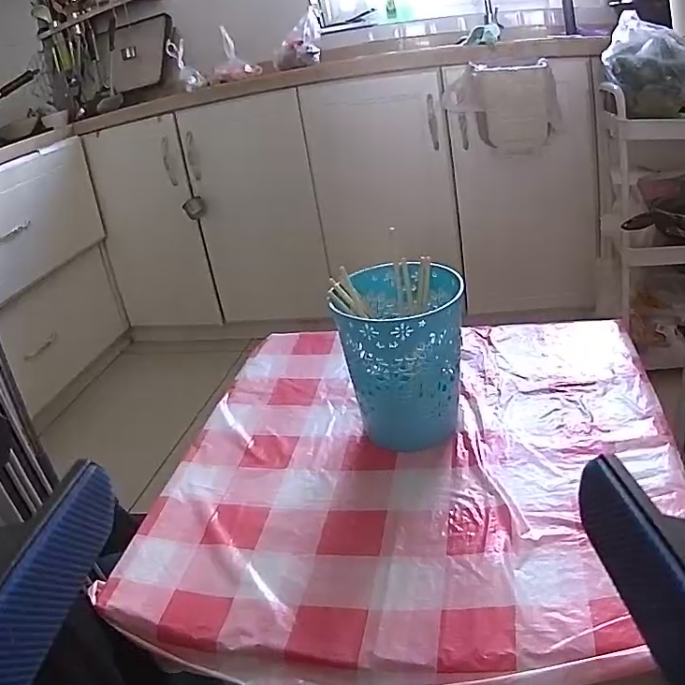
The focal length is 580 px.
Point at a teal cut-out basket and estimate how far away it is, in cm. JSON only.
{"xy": [401, 359], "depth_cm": 51.6}
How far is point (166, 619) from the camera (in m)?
0.399
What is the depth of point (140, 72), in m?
1.873
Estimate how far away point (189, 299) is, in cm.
178.0
